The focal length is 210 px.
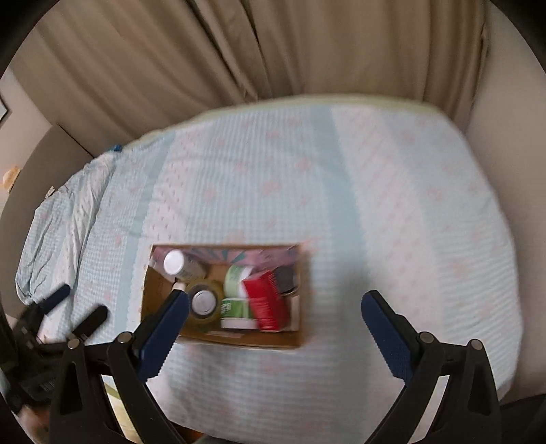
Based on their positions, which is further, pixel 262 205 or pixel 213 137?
pixel 213 137

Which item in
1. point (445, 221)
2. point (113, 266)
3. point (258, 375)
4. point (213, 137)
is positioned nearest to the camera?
point (258, 375)

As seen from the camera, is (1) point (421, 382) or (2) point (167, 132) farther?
(2) point (167, 132)

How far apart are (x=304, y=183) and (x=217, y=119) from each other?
459 millimetres

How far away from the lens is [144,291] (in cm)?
35.5

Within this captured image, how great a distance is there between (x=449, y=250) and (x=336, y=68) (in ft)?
2.23

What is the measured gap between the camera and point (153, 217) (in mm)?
556

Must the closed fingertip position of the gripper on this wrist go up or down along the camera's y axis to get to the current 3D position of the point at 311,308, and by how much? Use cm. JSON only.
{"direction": "down", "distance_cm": 10.9}

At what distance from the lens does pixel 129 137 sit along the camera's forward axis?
2.842ft

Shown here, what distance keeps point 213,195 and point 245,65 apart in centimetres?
56.5

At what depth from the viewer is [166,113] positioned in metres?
0.77

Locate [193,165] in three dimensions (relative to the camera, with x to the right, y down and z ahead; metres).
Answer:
(-0.253, -0.216, 0.608)

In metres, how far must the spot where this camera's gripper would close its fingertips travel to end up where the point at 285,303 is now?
0.26

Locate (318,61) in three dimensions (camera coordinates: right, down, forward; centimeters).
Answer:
(16.0, -60.1, 53.6)

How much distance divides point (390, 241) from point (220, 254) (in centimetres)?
35.1

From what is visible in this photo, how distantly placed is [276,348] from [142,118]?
110.9 centimetres

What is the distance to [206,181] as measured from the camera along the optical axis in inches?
22.27

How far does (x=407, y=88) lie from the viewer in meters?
0.56

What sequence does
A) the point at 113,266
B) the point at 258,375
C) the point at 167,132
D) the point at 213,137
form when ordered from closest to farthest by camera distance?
the point at 258,375 → the point at 113,266 → the point at 213,137 → the point at 167,132

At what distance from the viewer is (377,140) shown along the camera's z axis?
50.5cm

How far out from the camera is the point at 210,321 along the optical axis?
36.9 centimetres

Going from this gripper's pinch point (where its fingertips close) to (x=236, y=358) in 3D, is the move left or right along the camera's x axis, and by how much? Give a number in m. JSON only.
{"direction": "left", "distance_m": 0.073}

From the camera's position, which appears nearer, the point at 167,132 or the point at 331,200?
the point at 331,200

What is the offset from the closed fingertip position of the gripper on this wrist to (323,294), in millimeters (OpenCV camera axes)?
(97, 84, 257)

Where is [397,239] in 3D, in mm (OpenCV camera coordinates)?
(267, 14, 393)

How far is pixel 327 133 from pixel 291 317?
0.50 meters

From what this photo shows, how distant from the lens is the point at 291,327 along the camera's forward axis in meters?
0.36
